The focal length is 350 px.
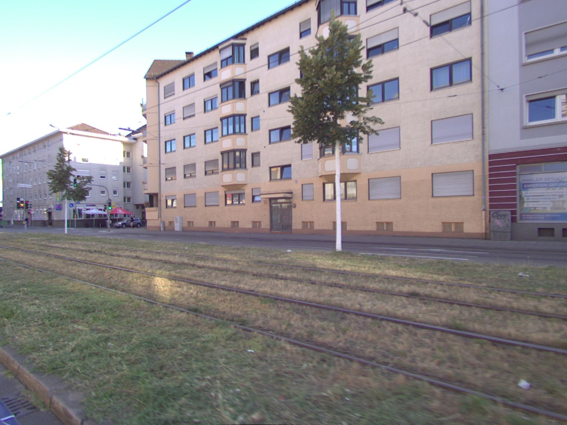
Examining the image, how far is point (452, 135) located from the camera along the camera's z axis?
18.9 metres

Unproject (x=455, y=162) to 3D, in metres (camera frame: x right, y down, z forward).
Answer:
(8.74, -2.49, 18.71)

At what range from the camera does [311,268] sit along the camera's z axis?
9.89m

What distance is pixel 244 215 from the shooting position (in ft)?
93.1

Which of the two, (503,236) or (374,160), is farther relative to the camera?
(374,160)

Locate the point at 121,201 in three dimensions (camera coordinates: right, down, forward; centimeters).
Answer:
(-2849, -187, 6039)

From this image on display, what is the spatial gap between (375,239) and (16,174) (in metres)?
76.0

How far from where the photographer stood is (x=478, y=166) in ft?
59.2

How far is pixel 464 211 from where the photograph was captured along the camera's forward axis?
18.5 metres

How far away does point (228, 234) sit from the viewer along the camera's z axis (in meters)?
29.5

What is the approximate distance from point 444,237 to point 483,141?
16.2 feet

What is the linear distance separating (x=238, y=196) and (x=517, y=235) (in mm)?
18852

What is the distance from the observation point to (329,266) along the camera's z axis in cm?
1031

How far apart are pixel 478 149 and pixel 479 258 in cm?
693

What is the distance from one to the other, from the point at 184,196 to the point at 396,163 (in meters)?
20.4

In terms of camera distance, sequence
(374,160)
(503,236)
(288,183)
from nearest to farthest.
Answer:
(503,236) → (374,160) → (288,183)

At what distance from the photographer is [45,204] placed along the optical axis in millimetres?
57658

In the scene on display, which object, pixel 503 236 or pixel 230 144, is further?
pixel 230 144

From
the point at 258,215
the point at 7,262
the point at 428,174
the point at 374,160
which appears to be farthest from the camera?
the point at 258,215

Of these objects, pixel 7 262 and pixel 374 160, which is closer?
pixel 7 262

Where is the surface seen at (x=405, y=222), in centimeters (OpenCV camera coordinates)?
(681, 56, 2028)

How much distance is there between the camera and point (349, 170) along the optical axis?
71.8ft

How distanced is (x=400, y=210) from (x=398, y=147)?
3504 mm
